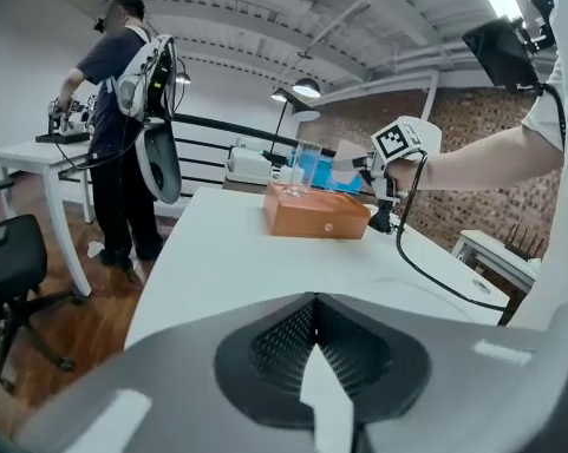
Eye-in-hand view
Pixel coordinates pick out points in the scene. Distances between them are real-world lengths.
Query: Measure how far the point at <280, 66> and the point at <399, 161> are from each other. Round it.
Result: 552 centimeters
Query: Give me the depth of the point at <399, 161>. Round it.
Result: 30 centimeters
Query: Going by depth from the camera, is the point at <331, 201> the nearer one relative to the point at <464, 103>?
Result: yes
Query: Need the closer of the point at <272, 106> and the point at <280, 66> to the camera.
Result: the point at <280, 66>
